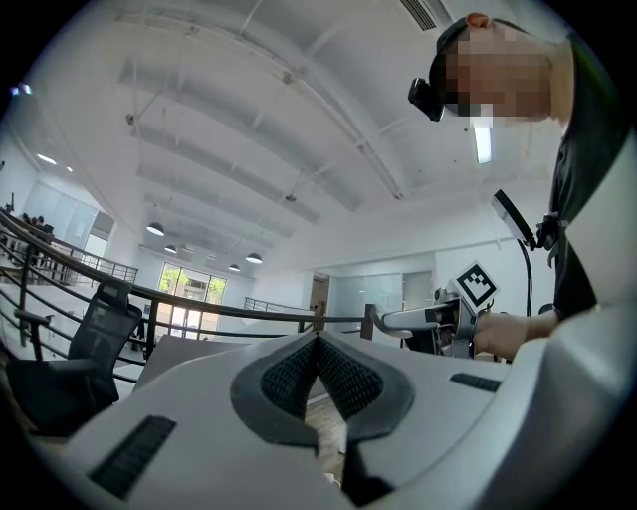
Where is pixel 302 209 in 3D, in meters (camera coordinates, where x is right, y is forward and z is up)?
(-0.543, 4.447, 1.439)

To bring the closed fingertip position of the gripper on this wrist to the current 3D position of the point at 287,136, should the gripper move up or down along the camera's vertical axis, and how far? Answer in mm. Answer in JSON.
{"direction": "up", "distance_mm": 2238}

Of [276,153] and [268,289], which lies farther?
[268,289]

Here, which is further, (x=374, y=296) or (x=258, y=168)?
(x=374, y=296)

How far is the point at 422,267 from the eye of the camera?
4091 mm

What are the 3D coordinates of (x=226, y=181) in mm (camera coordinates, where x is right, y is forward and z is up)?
(-2574, 3506, 2071)

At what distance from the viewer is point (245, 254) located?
24.459 feet

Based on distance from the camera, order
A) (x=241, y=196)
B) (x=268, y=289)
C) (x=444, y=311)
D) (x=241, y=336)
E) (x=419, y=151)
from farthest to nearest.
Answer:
(x=268, y=289) → (x=241, y=196) → (x=419, y=151) → (x=241, y=336) → (x=444, y=311)

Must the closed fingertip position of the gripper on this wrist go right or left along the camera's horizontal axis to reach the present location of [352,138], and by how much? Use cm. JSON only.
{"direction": "right", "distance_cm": 51.4}

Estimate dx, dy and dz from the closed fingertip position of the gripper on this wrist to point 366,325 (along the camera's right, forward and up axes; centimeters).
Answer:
(91.3, 262.9, -129.4)

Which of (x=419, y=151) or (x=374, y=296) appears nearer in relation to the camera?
(x=419, y=151)

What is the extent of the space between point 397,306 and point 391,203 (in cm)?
321.2

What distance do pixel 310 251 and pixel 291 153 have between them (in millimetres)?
2867

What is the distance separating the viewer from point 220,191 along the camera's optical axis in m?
3.91

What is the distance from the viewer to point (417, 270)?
435.6 cm

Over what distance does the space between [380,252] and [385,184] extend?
1415 millimetres

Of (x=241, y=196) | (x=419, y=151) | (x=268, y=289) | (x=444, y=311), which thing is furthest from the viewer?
(x=268, y=289)

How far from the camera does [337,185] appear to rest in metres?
3.33

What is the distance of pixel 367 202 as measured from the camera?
146.57 inches

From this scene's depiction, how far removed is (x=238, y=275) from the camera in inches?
285.52

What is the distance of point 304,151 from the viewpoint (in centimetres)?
256.9

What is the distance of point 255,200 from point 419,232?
4.44 metres

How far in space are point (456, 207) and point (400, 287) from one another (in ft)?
10.02

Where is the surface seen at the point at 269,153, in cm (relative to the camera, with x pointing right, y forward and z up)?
(-97.7, 249.1, 198.8)

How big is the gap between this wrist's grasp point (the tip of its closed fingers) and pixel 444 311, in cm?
18.9

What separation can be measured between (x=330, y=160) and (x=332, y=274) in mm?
4297

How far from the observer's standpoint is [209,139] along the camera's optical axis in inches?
90.12
